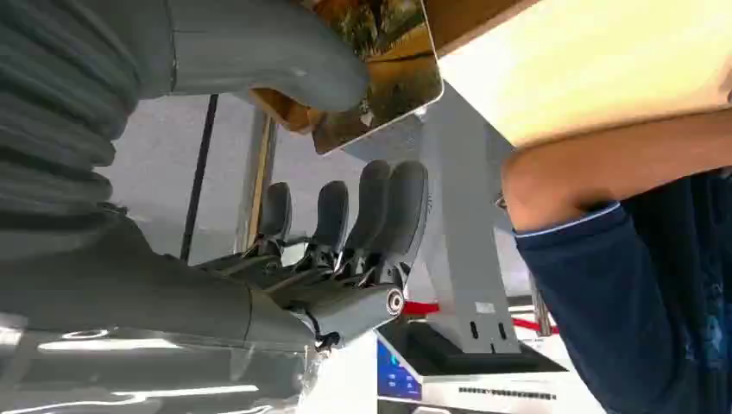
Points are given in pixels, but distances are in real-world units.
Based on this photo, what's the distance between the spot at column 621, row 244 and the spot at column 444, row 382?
0.762 m

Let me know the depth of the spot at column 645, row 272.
0.404 m

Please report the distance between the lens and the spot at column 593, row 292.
0.411 m

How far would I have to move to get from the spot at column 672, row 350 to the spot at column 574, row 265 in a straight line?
0.140 m

